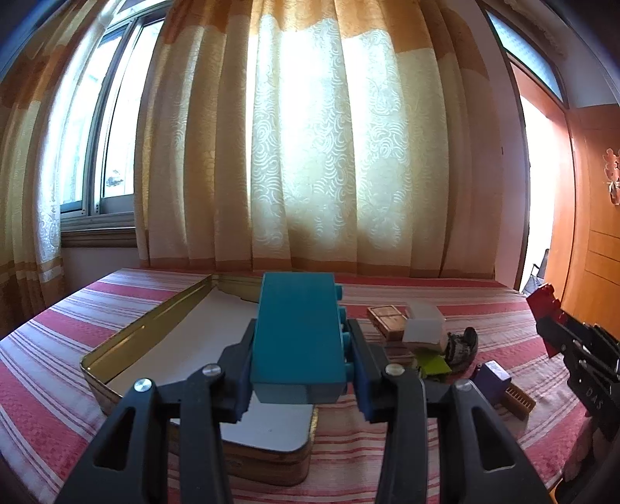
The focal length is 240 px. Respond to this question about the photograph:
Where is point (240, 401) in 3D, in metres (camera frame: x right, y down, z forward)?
(-0.021, 0.047, 0.070)

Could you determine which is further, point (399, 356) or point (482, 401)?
point (399, 356)

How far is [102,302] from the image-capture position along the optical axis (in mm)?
322

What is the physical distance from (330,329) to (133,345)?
22.1 centimetres

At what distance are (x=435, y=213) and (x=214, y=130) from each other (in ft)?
1.942

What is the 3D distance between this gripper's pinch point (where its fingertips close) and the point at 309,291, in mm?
26

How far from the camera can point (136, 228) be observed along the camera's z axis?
0.516 meters

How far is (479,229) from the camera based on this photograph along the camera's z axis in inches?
22.10

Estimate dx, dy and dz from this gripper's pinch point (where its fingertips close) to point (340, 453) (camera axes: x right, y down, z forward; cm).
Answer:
(2.9, 10.8, 0.6)

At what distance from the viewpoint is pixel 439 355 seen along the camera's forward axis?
0.215m

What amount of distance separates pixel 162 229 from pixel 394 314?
1.807 ft

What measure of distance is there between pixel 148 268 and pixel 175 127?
1.229 feet

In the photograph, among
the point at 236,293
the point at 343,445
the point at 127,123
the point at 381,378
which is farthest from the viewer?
the point at 127,123

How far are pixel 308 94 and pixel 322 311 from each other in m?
0.556

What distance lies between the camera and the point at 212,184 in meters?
0.501

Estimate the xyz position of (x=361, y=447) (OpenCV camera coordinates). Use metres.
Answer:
(0.045, 0.142, 0.140)

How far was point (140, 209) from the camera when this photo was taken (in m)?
0.505

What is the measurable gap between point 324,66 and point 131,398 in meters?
0.652

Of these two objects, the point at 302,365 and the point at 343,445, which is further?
the point at 343,445

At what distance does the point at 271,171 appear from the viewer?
19.02 inches

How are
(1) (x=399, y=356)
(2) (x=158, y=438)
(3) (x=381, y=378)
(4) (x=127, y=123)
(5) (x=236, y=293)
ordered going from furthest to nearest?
(4) (x=127, y=123)
(5) (x=236, y=293)
(1) (x=399, y=356)
(3) (x=381, y=378)
(2) (x=158, y=438)

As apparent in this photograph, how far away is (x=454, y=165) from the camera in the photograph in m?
0.502

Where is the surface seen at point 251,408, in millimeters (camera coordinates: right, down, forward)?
(-44, 122, 173)

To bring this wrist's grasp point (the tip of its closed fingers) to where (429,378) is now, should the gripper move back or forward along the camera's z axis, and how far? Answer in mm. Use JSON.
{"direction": "forward", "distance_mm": 58}

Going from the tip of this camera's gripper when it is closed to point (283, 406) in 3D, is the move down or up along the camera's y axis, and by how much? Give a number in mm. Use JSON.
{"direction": "down", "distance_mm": 87}

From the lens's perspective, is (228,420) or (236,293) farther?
(236,293)

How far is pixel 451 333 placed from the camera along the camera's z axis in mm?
286
